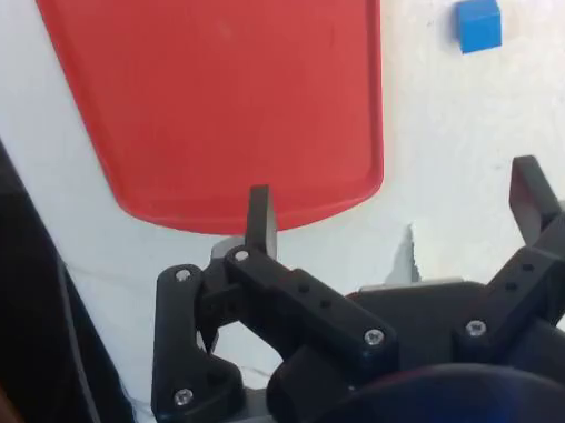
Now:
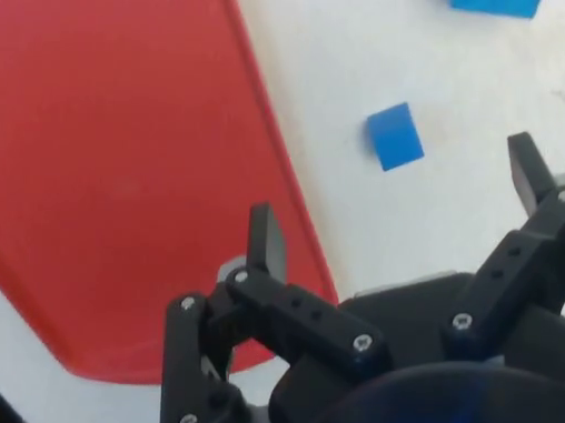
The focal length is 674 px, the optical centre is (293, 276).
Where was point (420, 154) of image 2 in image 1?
[498, 43]
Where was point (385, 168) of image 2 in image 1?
[464, 51]
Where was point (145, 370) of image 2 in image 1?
[194, 218]
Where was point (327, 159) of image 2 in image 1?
[408, 38]
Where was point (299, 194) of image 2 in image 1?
[377, 68]
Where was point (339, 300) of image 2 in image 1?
[381, 179]
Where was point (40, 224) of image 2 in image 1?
[132, 58]
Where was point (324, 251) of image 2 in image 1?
[380, 129]
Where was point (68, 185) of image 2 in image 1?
[169, 23]
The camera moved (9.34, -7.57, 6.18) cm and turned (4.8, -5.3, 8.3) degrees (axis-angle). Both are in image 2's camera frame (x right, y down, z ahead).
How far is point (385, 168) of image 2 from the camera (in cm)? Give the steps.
Match in image 1: (464, 51)
Lens distortion: small
Without the rotation = (464, 51) rotated by (-4.8, 5.3, -8.3) degrees = (496, 81)
Shift in x = 496 − 385 = 111 px
Pixels from centre = 496 − 293 = 203 px
Depth = (focal length × move right − pixels from centre × move ahead) / shift = (674 × 9.34 − 203 × 6.18) / 111 = (6295.16 − 1254.54) / 111 = 5040.62 / 111 = 45.4 cm
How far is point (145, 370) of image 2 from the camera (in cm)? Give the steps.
Match in image 1: (194, 218)
Lens distortion: small
Without the rotation = (194, 218) rotated by (-4.8, 5.3, -8.3) degrees = (254, 285)
Shift in x = 254 − 145 = 109 px
Pixels from centre = 254 − 293 = -39 px
Depth = (focal length × move right − pixels from centre × move ahead) / shift = (674 × 9.34 − (-39) × 6.18) / 109 = (6295.16 − (-241.02)) / 109 = 6536.18 / 109 = 60.0 cm
